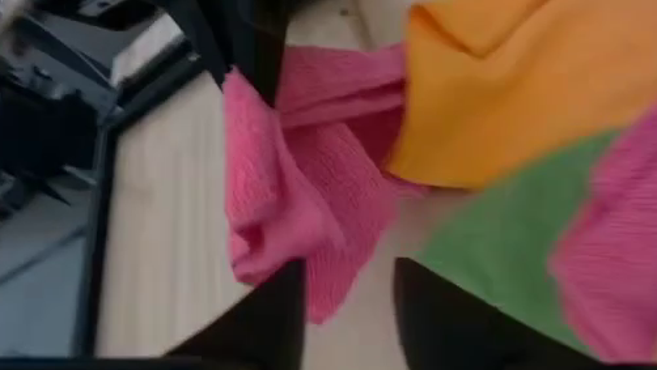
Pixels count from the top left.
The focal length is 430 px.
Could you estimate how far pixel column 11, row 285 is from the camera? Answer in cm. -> 263.4 centimetres.
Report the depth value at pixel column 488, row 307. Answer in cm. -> 7.6 centimetres.
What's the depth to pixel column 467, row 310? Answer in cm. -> 7.4 centimetres.
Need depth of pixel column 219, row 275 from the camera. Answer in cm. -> 38.6 centimetres.
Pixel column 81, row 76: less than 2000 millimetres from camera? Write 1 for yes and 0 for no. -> 0
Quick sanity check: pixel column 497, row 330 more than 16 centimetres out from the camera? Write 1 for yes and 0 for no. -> 0
